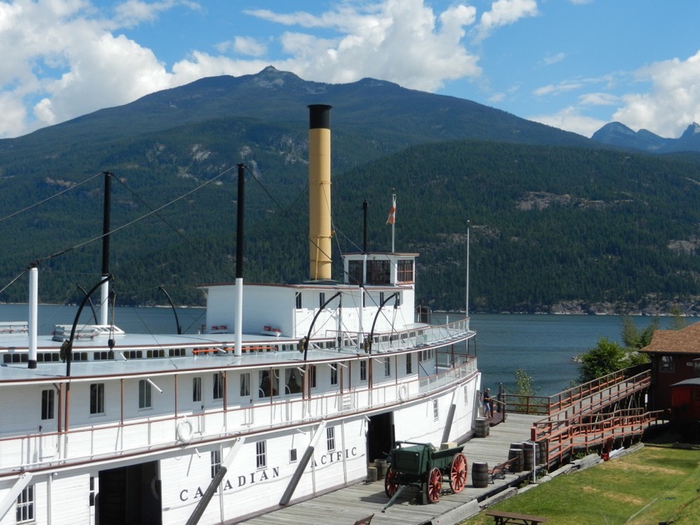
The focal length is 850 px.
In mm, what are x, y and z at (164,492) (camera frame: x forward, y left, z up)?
(21859, 4775, -5934)

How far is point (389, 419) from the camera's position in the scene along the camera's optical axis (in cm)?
3178

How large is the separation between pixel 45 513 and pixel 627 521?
1494 cm

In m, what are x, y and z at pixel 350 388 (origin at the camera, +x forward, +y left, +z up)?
(30.05, -0.01, -4.47)

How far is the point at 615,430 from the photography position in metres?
36.7

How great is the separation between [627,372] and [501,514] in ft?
84.3

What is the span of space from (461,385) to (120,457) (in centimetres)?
2012

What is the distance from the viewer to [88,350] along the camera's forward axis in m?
23.6

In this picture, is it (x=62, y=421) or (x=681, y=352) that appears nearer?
(x=62, y=421)

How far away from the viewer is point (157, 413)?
22938 millimetres

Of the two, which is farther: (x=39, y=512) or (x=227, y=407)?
(x=227, y=407)

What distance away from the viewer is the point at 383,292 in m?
37.0

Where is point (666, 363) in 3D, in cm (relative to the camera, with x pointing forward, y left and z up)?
(4369, -1628, -521)

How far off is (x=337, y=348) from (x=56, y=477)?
13.7 metres

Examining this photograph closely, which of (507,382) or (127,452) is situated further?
(507,382)

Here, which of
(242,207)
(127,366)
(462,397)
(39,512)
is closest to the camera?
(39,512)

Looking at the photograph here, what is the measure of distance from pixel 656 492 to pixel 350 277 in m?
16.7

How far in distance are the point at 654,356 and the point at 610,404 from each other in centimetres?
463

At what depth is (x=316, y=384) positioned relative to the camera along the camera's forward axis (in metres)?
28.7

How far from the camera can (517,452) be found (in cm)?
3073

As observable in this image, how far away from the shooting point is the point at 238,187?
2916 cm

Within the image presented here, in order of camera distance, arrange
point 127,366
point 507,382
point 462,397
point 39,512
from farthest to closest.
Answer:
point 507,382 → point 462,397 → point 127,366 → point 39,512

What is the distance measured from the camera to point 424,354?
124 feet
